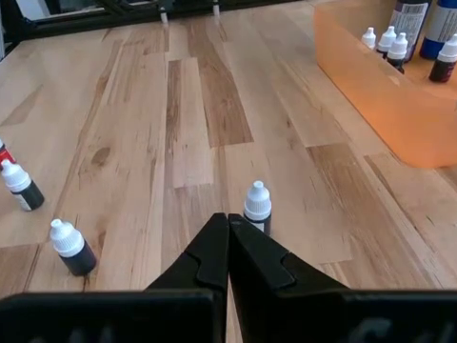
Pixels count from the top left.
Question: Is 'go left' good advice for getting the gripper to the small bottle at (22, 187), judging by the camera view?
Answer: Yes

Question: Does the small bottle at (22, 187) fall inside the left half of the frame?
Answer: Yes

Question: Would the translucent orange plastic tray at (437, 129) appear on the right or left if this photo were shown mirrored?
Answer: Left

